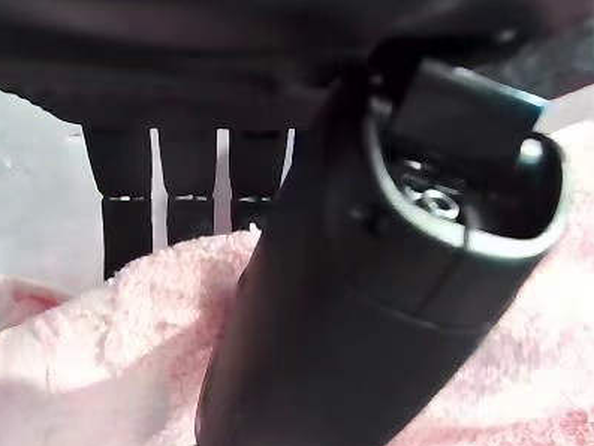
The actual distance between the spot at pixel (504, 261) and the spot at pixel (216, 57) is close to 4 centimeters.
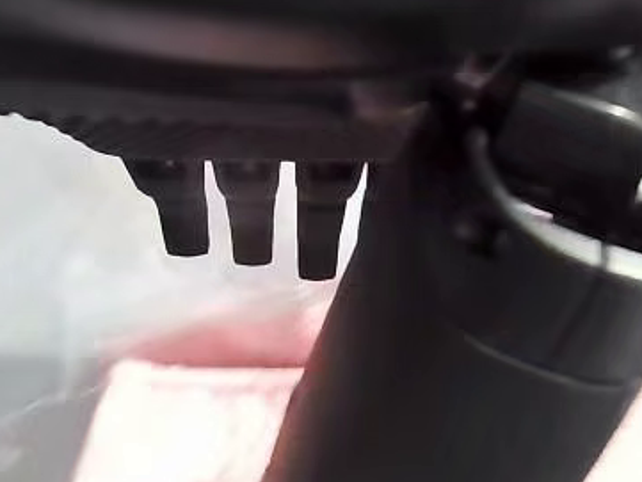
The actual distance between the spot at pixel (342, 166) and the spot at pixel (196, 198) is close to 5 centimeters.
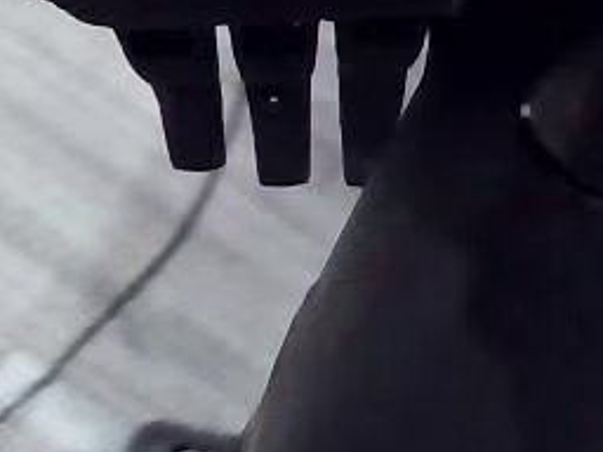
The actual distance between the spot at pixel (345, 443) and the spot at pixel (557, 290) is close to 3 centimeters.
